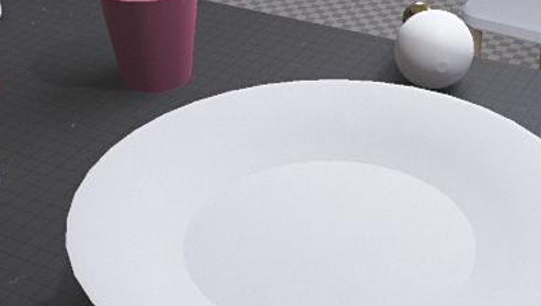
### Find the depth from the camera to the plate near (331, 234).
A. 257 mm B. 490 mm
B.

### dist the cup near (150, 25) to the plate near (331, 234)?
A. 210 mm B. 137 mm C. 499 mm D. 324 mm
D.

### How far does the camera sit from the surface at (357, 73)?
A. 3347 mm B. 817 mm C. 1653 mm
B.

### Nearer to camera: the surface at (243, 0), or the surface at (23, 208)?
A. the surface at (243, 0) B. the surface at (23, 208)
B.

